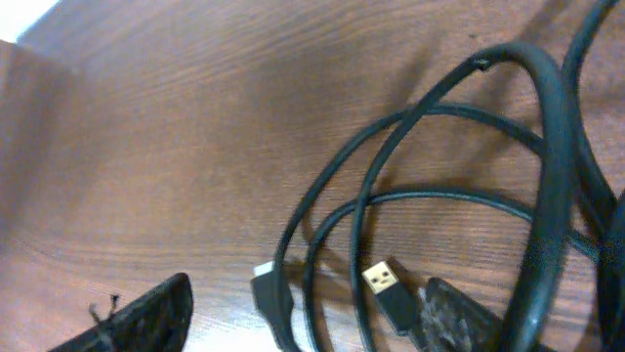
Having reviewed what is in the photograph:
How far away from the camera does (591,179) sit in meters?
0.118

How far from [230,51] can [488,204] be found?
21.8 centimetres

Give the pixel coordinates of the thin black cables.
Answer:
[557, 155]

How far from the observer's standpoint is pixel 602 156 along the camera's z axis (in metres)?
0.120

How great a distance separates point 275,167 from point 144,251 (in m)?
0.159

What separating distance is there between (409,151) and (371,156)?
0.068ft

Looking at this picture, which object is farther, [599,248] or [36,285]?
[36,285]

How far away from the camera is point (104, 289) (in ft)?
1.004

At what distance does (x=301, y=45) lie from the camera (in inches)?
8.48

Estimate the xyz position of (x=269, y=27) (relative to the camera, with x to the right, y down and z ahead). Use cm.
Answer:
(-3.0, -11.0, 23.6)

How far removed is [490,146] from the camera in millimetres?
142

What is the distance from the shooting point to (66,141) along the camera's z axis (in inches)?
16.63

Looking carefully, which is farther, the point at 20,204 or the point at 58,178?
the point at 20,204

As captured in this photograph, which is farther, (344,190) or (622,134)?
(344,190)

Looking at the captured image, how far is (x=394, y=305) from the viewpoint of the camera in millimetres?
145

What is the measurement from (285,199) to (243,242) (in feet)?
0.146

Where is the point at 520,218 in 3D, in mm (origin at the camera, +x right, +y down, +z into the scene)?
(88, 18, 131)

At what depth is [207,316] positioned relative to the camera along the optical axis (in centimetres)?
22.3
